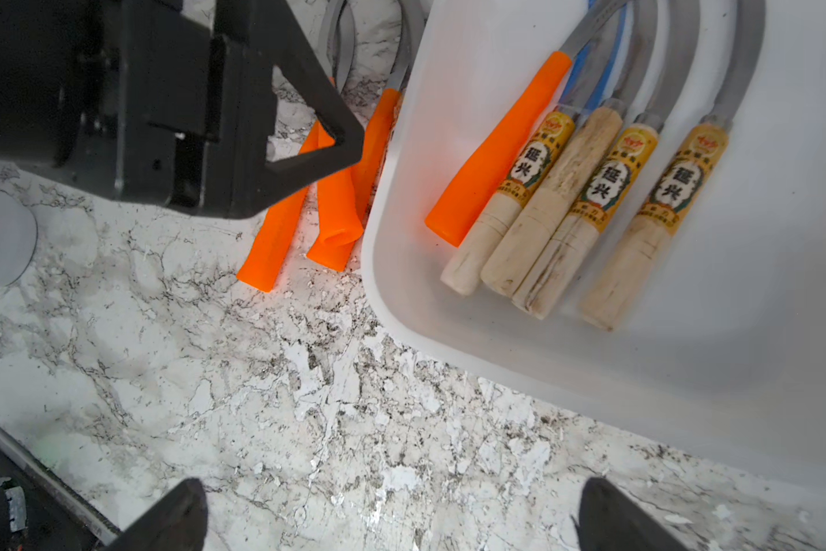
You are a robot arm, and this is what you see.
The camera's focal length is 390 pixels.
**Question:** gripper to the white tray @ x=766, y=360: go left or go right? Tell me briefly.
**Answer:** To grasp the white tray @ x=766, y=360, the jaws have to slide right.

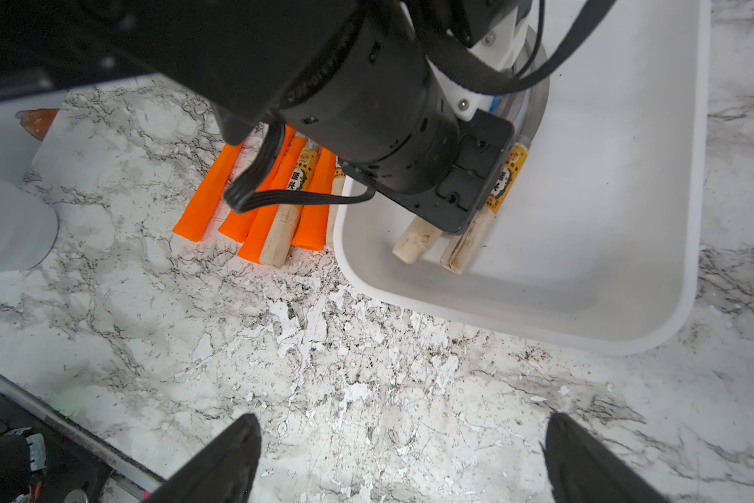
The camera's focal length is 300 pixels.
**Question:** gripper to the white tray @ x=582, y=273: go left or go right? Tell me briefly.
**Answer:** To grasp the white tray @ x=582, y=273, the jaws have to slide right.

